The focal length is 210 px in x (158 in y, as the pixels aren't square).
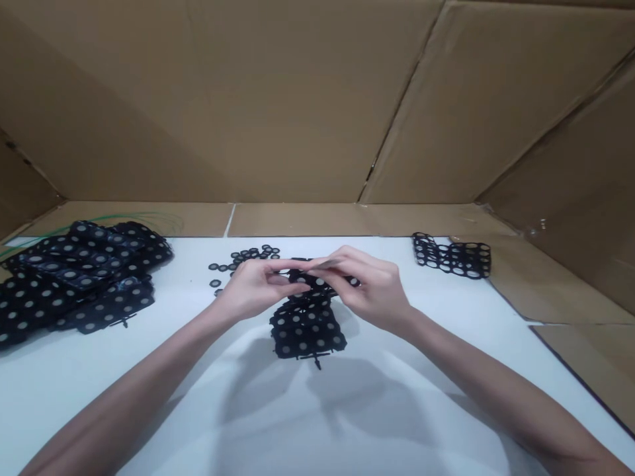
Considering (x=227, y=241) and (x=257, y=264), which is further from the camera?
(x=227, y=241)

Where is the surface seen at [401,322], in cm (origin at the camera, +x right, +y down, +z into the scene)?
(6.8, 9.3, 18.6)

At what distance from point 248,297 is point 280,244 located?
259 mm

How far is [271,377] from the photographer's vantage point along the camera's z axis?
0.827 ft

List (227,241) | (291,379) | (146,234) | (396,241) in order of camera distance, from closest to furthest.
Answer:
(291,379)
(146,234)
(227,241)
(396,241)

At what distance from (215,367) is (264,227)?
1.106ft

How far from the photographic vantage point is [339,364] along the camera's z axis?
0.277 metres

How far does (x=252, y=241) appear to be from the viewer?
1.440ft

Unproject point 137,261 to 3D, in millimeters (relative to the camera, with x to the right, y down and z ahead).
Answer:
(-301, 52, 311)

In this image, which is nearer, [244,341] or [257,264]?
[257,264]

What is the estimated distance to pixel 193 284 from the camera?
1.116ft

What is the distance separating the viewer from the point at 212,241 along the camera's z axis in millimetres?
424

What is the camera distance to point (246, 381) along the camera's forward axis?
24.4cm

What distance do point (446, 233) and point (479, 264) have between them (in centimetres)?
11.6

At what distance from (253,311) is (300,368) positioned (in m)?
0.154

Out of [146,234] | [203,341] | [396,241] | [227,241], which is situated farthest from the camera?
[396,241]

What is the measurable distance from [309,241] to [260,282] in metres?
0.265

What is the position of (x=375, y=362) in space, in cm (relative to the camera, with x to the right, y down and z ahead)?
(7.4, 21.7, 28.9)

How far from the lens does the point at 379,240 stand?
495 millimetres

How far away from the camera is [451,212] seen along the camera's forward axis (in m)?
0.637

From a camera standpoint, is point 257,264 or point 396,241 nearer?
point 257,264

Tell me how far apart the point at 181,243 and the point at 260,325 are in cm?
28.0

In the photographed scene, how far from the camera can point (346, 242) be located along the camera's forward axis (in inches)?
18.81
